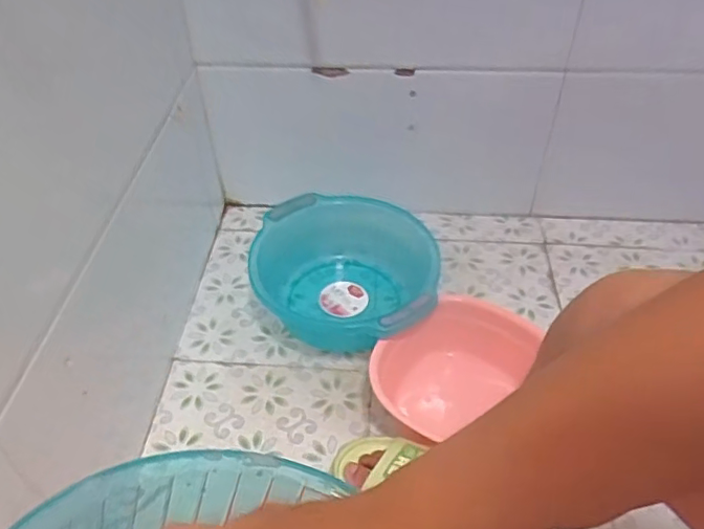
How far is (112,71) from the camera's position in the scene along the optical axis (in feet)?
3.302

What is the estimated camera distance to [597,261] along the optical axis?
1.089 metres

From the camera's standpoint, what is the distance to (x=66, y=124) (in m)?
1.046

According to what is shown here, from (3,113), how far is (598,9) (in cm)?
93.6

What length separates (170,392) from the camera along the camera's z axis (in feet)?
2.952

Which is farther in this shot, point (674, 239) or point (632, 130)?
point (674, 239)

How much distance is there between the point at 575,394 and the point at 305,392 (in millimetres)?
665

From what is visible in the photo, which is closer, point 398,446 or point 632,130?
point 398,446

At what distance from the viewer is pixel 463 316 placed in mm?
896

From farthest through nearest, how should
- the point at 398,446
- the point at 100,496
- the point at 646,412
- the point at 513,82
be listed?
the point at 513,82 → the point at 398,446 → the point at 100,496 → the point at 646,412

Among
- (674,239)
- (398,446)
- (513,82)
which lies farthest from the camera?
(674,239)

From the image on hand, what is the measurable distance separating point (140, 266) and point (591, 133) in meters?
0.801

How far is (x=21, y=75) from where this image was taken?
986mm

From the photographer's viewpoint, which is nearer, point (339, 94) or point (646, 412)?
point (646, 412)

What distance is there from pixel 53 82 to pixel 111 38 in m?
0.128

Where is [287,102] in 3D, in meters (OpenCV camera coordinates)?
(-0.118, -0.296, 1.097)

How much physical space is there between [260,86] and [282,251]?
29.7 centimetres

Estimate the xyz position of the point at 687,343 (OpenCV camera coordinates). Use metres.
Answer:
(0.140, 0.033, 0.253)

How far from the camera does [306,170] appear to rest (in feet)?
4.066

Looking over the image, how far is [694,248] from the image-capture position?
1.137 metres

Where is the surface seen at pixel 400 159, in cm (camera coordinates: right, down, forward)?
(10.0, -21.6, 124.1)

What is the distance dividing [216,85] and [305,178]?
279 millimetres

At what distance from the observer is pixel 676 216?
1170mm
